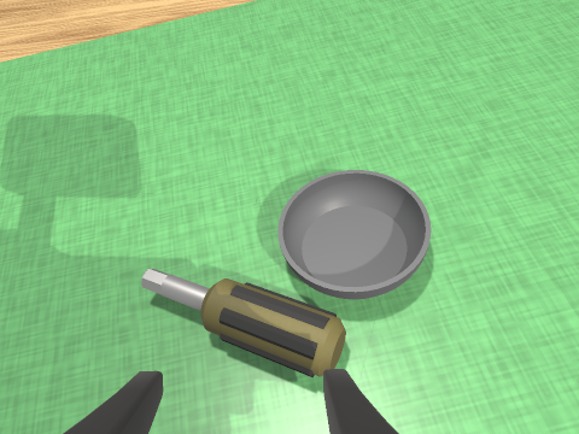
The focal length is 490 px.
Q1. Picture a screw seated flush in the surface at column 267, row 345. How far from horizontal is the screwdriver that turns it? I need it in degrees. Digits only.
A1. 22

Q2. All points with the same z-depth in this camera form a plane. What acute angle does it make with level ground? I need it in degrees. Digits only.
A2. 38

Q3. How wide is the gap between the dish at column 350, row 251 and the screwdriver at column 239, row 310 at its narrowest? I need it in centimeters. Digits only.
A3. 0.7

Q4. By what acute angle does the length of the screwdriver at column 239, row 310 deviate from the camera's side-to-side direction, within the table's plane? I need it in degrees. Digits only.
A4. 25

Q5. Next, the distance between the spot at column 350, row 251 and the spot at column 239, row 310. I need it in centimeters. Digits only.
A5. 5.5

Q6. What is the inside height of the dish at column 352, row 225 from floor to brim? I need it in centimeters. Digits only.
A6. 1.4

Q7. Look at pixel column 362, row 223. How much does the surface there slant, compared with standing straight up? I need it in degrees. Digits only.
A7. 90

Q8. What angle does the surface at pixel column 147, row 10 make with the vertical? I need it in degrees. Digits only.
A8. 90

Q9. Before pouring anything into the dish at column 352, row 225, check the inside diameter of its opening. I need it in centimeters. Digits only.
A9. 5.4

